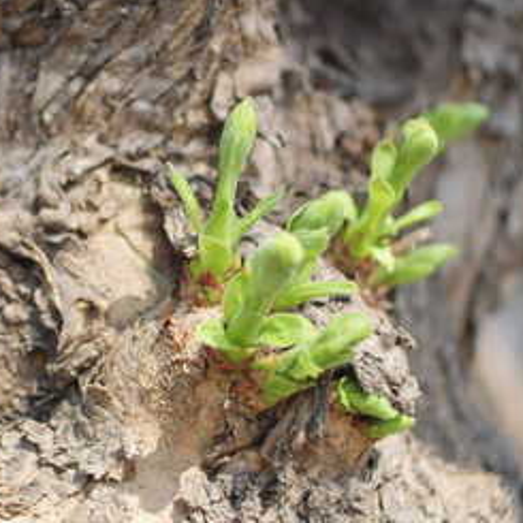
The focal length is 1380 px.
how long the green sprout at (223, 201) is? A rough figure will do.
around 30 millimetres

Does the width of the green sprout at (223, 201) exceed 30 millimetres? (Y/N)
N

